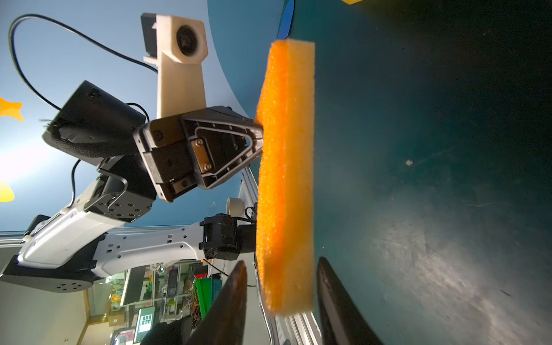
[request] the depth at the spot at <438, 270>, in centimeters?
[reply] About 16.2 cm.
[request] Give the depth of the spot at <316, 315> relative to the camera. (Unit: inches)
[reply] About 11.6 in.
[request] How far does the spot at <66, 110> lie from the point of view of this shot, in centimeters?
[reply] About 16.6 cm.
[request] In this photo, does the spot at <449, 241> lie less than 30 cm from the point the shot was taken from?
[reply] Yes.
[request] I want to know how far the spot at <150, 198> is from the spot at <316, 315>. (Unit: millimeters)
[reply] About 288 mm.
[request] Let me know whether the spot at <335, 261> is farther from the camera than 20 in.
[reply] No.
